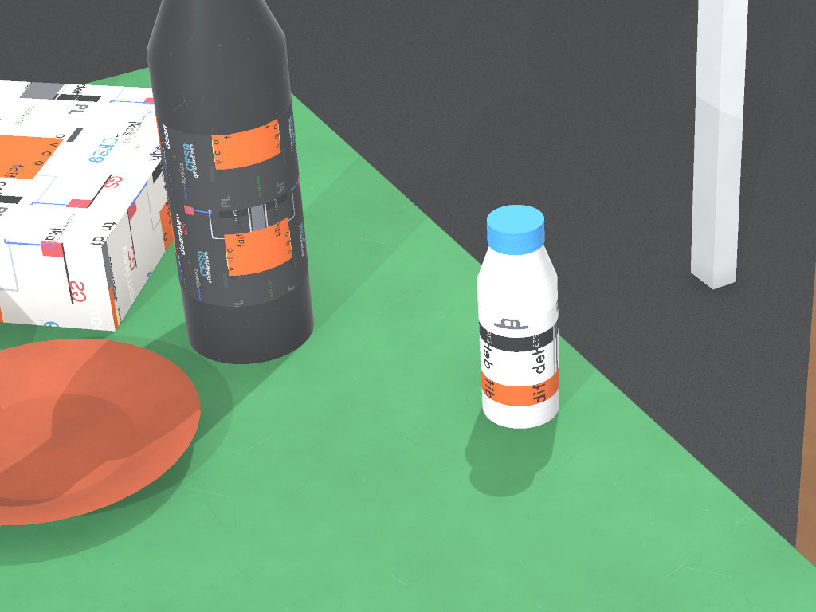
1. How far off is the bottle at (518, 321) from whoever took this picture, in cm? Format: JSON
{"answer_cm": 99.2}
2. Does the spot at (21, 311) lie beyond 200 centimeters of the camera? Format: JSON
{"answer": false}
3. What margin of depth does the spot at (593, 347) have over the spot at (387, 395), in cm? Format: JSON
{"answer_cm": 161.8}
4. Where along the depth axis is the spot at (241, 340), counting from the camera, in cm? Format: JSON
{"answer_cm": 108.9}
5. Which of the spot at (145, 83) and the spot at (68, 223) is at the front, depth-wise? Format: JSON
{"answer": "spot at (68, 223)"}
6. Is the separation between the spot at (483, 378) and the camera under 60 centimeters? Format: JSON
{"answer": false}
